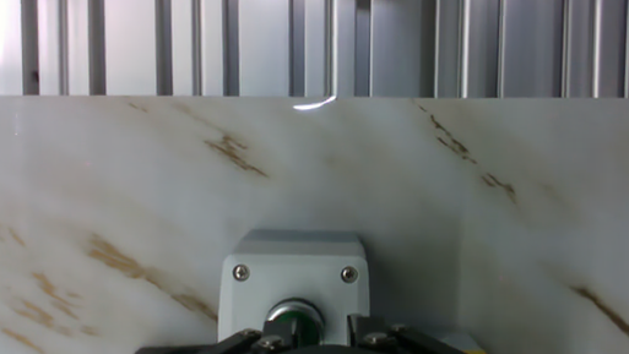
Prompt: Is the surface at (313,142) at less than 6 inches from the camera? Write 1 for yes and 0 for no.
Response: 0

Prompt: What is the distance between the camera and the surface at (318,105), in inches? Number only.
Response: 13.1

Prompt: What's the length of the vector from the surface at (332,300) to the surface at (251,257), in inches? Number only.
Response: 1.7

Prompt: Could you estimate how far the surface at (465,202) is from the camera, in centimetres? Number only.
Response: 33.6

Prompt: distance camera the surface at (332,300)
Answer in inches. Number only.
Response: 10.6

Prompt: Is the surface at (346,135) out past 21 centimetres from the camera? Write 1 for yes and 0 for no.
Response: 1

